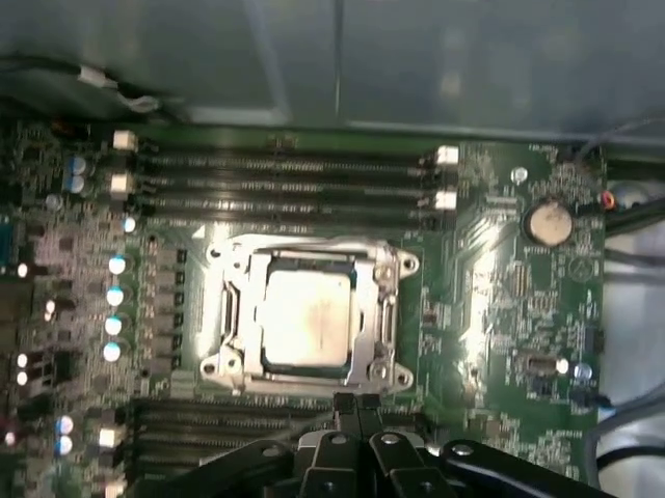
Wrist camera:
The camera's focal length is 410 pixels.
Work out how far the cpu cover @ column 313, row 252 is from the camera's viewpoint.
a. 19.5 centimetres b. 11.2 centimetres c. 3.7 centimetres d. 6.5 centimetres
a

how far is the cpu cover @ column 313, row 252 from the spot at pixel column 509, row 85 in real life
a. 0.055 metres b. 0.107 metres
b

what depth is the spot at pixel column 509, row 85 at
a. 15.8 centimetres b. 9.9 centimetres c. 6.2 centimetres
a

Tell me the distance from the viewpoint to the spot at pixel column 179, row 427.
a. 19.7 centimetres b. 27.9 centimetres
a

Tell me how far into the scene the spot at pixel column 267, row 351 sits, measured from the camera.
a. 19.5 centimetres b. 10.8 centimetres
a

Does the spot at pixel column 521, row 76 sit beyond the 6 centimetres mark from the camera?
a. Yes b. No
a

